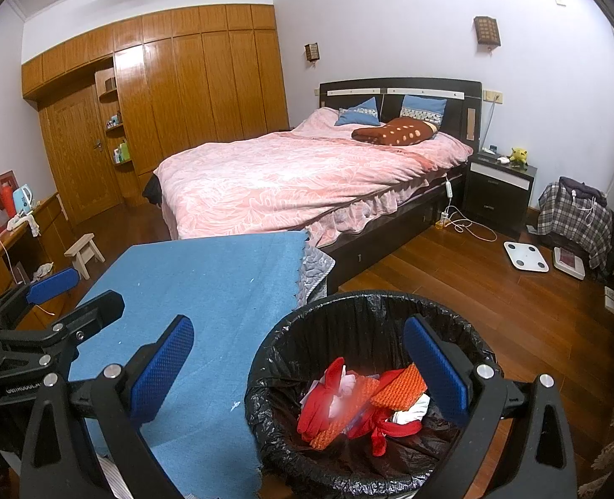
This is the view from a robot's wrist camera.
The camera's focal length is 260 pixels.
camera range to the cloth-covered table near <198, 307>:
0.46 m
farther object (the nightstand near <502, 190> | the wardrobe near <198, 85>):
the wardrobe
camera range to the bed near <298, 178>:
1.00 m
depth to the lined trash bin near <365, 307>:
0.43 m
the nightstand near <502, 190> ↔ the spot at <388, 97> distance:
1.36 m
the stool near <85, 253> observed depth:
1.49 m
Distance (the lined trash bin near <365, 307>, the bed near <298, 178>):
0.71 m
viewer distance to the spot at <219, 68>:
2.60 m
